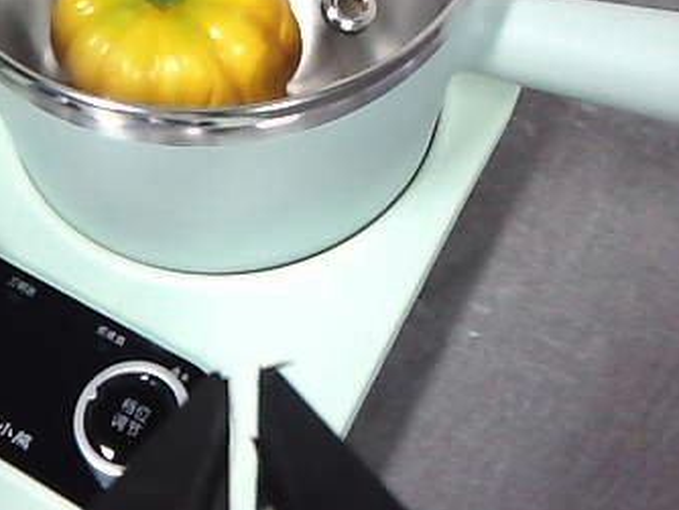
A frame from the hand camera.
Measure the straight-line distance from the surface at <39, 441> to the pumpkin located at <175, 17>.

13.3 centimetres.

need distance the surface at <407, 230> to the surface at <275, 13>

8.2 centimetres.

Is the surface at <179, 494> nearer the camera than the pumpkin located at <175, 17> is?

Yep.

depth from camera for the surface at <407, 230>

30.3 centimetres.

